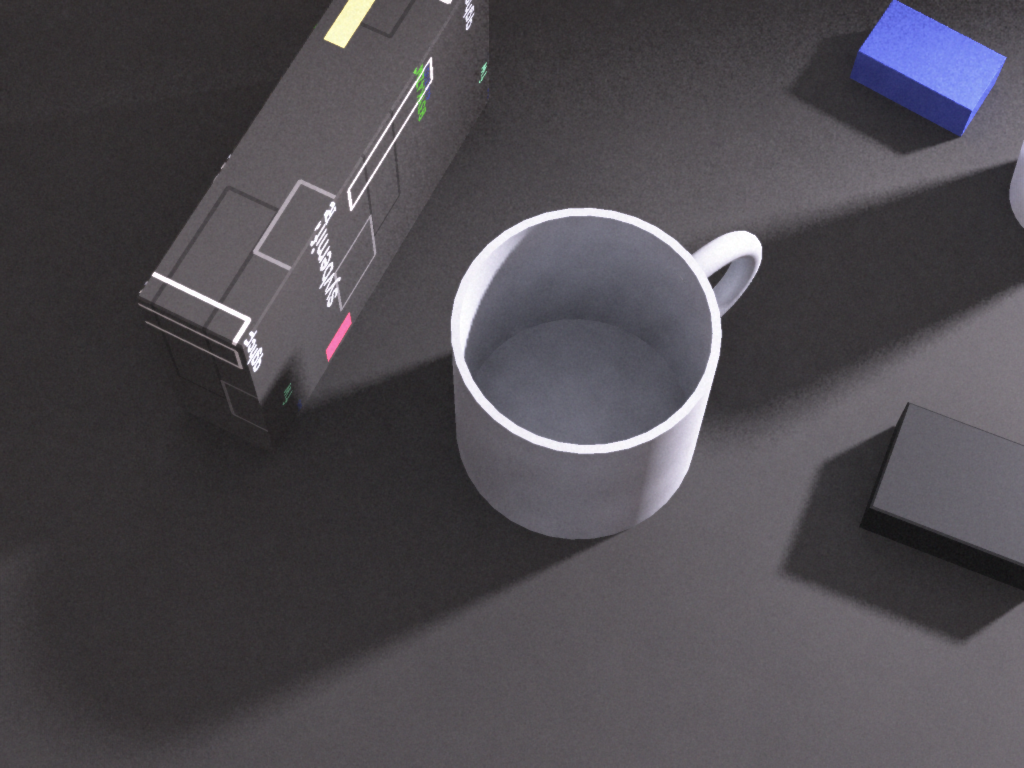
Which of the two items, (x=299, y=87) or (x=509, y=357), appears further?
(x=509, y=357)

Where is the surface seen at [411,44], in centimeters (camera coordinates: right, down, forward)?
(-3.6, -12.1, 67.5)

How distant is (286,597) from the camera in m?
0.696

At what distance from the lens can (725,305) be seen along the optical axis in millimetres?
712

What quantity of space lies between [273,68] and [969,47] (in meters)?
0.286

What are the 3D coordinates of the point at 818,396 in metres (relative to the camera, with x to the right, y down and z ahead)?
(0.118, 0.005, 0.729)

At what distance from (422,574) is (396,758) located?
0.226 feet

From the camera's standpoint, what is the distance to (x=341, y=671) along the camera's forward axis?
685mm

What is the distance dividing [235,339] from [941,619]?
277 millimetres

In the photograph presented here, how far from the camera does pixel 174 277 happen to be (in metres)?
0.638

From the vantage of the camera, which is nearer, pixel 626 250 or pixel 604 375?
pixel 626 250

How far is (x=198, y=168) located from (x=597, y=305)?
0.175m

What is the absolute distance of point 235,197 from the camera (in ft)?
2.132

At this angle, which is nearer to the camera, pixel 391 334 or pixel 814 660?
pixel 814 660

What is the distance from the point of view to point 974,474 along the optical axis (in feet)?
2.270

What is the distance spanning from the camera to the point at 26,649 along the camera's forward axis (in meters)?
0.687

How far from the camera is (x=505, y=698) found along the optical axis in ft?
2.236
